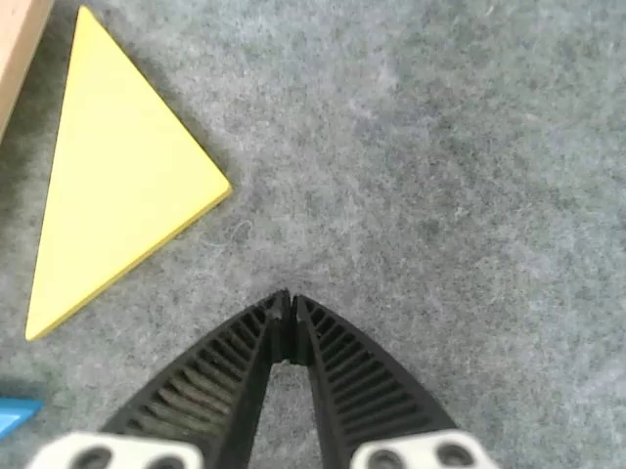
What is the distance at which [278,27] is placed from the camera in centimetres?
13.9

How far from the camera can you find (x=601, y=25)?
15.0cm

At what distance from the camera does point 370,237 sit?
13.7 cm

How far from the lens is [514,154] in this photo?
0.144m

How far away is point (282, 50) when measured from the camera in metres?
0.139

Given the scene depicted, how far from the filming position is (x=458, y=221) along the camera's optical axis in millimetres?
141

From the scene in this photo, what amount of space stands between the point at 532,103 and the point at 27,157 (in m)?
0.156

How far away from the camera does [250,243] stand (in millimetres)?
133

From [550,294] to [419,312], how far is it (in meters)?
0.043

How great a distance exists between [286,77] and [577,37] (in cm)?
9.9

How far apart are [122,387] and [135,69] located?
91 mm

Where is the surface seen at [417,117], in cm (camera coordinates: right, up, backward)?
(3.5, 3.5, -14.2)

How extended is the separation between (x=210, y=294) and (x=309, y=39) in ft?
0.277

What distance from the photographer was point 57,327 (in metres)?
0.126

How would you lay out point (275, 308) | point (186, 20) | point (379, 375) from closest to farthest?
point (379, 375)
point (275, 308)
point (186, 20)

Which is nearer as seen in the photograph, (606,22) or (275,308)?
(275,308)

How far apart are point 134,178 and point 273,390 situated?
73mm

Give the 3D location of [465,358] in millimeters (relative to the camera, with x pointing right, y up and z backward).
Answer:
(48, -40, -137)

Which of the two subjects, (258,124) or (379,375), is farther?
(258,124)

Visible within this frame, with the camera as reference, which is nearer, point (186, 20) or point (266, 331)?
point (266, 331)

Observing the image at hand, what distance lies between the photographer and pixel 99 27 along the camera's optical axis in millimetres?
127

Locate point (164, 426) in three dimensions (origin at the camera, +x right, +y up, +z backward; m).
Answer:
(-0.025, -0.035, -0.078)

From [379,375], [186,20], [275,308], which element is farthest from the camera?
[186,20]
